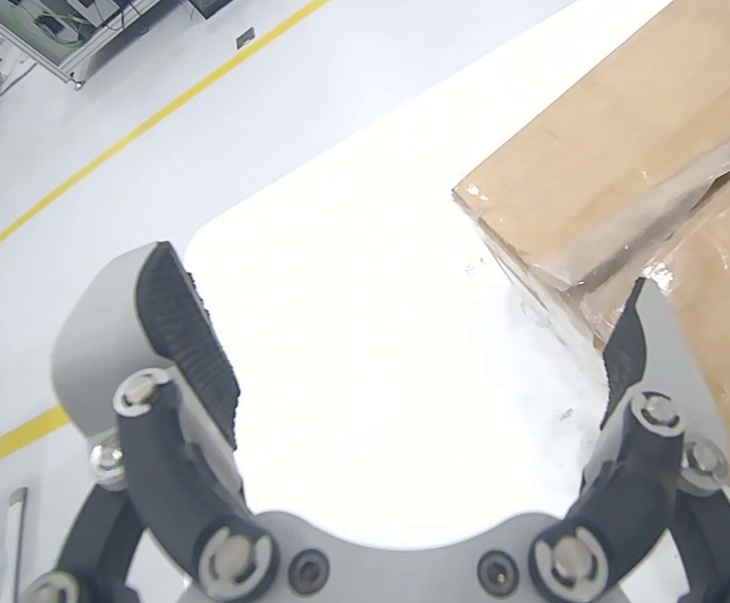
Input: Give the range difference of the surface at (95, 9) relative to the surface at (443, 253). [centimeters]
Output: Looks like 227.0 cm.
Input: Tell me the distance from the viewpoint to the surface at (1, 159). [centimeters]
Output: The camera is 332.4 cm from the surface at (1, 159).
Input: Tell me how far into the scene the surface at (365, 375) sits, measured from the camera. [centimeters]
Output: Around 46.8 cm.
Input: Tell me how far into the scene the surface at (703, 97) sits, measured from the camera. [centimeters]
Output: The depth is 22.6 cm.
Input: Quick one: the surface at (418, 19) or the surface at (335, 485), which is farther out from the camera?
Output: The surface at (418, 19) is the farther one.
